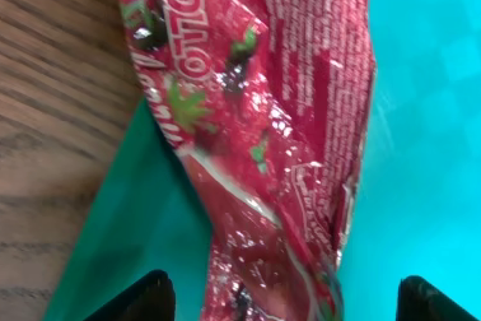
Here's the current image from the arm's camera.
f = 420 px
**Question:** is it lined up with the red wrapper at <260, 108> within 5 cm or not
**Answer:** Yep

**Question:** Along the tool's pointing axis, how far past the tip is the red wrapper at <260, 108>? Report lengths in cm. A rough figure will do. Number only.
**Answer:** 2

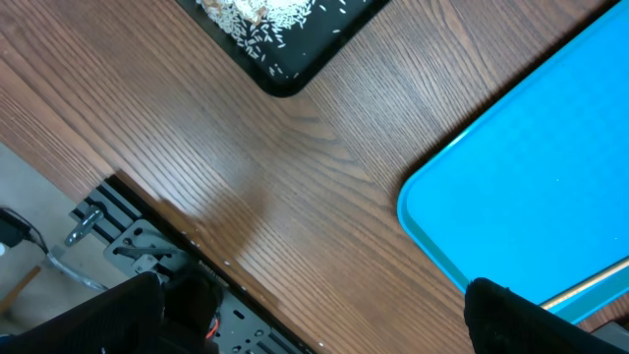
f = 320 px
**Question:** Along the tool's pointing axis, how far past the tip is the metal rail at <129, 241>? Report lengths in cm. A rough figure will do. Number only.
**Answer:** 20

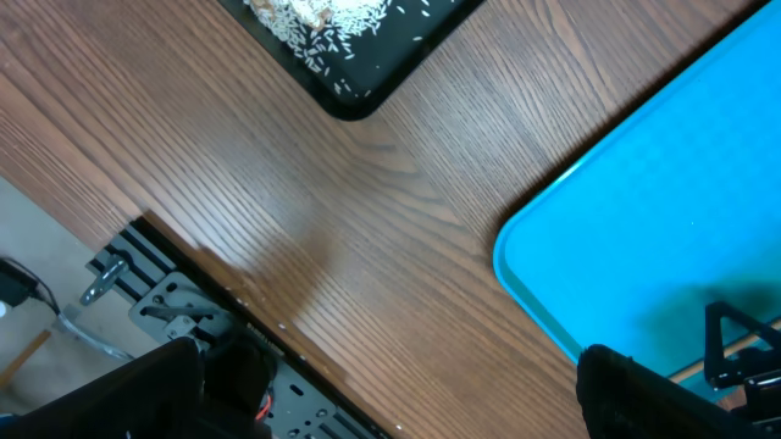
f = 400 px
**Question:** Along the tool's pointing axis, how far past the tip is the black tray at <358, 48>? Report lengths in cm. A rough figure will do. Number only.
**Answer:** 26

